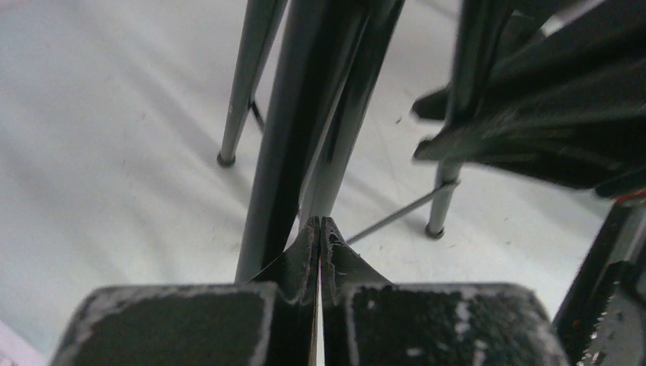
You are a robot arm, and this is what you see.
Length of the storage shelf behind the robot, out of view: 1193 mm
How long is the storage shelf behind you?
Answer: 1193 mm
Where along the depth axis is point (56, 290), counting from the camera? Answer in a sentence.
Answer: Point (56, 290) sits about 27.7 centimetres away.
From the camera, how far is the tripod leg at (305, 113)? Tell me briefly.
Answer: About 9.4 centimetres from the camera.
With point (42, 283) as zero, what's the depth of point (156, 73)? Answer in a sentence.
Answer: It's 11.1 centimetres farther away.
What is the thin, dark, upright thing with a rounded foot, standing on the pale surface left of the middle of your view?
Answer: It looks like a leg of a stand or tripod.
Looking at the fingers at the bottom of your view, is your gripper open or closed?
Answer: Closed, or nearly so.
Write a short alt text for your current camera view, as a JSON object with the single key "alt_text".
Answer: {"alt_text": "Blurry close-up of dark poles and legs standing on a pale surface, with black gripper fingers at the bottom edge"}
